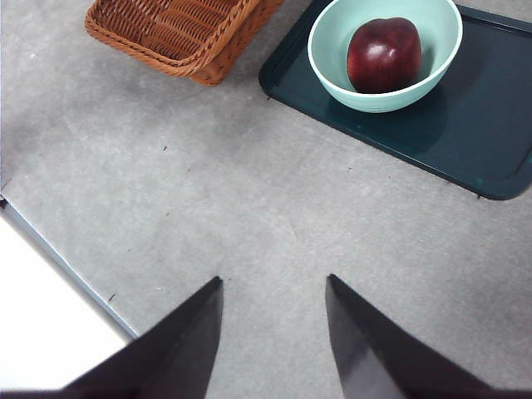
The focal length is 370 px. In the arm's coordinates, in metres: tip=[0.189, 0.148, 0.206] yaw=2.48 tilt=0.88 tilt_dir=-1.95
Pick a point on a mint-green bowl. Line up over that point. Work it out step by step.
Mint-green bowl: pixel (332, 37)
Where the gripper would land: (350, 343)
Error right in the image ≈ 0.012 m, ignoring height (the point only appears left of the landing spot because of the viewpoint)
Error up in the image ≈ 0.254 m
Image right, in the arm's axes = (cos(yaw), sin(yaw)) = (cos(2.48), sin(2.48)) = (-0.789, 0.614)
Image up, in the arm's axes = (-sin(yaw), cos(yaw)) = (-0.614, -0.789)
Move = error right * image right + error up * image up = 0.012 * (-0.789, 0.614) + 0.254 * (-0.614, -0.789) = (-0.165, -0.193) m
New position = tip + move = (0.189, 0.148) + (-0.165, -0.193) = (0.024, -0.045) m
Length of the move = sqrt((-0.165)^2 + (-0.193)^2) = 0.254 m
Lined up to begin with (within 0.02 m)? 0.254 >= 0.02, so no
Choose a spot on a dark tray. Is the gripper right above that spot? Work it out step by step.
Dark tray: pixel (465, 134)
Where the gripper would land: (350, 343)
Error right in the image ≈ 0.109 m
Error up in the image ≈ 0.160 m
Image right, in the arm's axes = (cos(yaw), sin(yaw)) = (cos(2.48), sin(2.48)) = (-0.789, 0.614)
Image up, in the arm's axes = (-sin(yaw), cos(yaw)) = (-0.614, -0.789)
Move = error right * image right + error up * image up = 0.109 * (-0.789, 0.614) + 0.160 * (-0.614, -0.789) = (-0.184, -0.059) m
New position = tip + move = (0.189, 0.148) + (-0.184, -0.059) = (0.005, 0.089) m
Length of the move = sqrt((-0.184)^2 + (-0.059)^2) = 0.193 m
Lined up (within 0.02 m)? 0.193 >= 0.02, so no
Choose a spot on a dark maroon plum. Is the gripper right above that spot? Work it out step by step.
Dark maroon plum: pixel (382, 54)
Where the gripper would land: (350, 343)
Error right in the image ≈ 0.051 m
Error up in the image ≈ 0.206 m
Image right, in the arm's axes = (cos(yaw), sin(yaw)) = (cos(2.48), sin(2.48)) = (-0.789, 0.614)
Image up, in the arm's axes = (-sin(yaw), cos(yaw)) = (-0.614, -0.789)
Move = error right * image right + error up * image up = 0.051 * (-0.789, 0.614) + 0.206 * (-0.614, -0.789) = (-0.167, -0.131) m
New position = tip + move = (0.189, 0.148) + (-0.167, -0.131) = (0.022, 0.017) m
Length of the move = sqrt((-0.167)^2 + (-0.131)^2) = 0.212 m
Lined up (within 0.02 m)? 0.212 >= 0.02, so no
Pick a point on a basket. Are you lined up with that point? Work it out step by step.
Basket: pixel (179, 34)
Where the gripper would land: (350, 343)
Error right in the image ≈ -0.168 m
Error up in the image ≈ 0.344 m
Image right, in the arm's axes = (cos(yaw), sin(yaw)) = (cos(2.48), sin(2.48)) = (-0.789, 0.614)
Image up, in the arm's axes = (-sin(yaw), cos(yaw)) = (-0.614, -0.789)
Move = error right * image right + error up * image up = -0.168 * (-0.789, 0.614) + 0.344 * (-0.614, -0.789) = (-0.079, -0.375) m
New position = tip + move = (0.189, 0.148) + (-0.079, -0.375) = (0.110, -0.227) m
Length of the move = sqrt((-0.079)^2 + (-0.375)^2) = 0.383 m
Lined up (within 0.02 m)? 0.383 >= 0.02, so no
